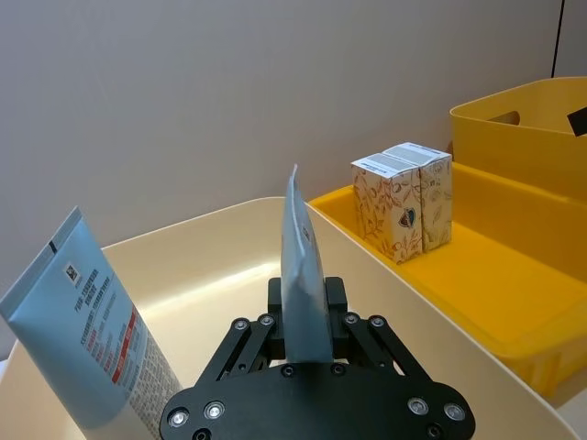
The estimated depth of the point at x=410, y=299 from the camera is 22.3 centimeters.
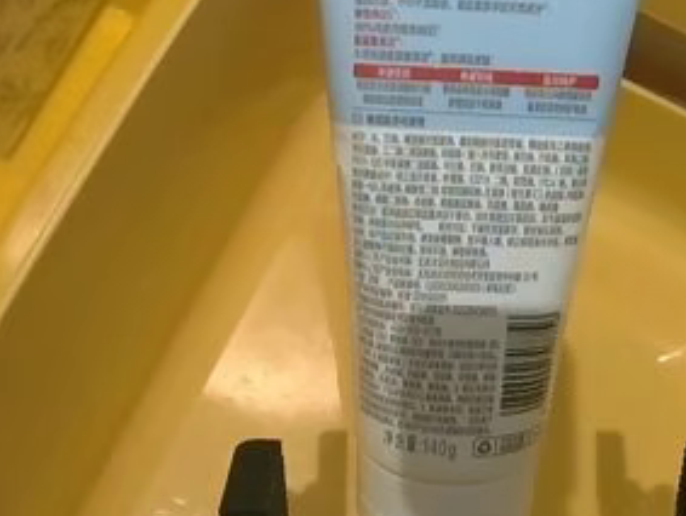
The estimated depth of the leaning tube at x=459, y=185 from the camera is 17.9 centimeters.
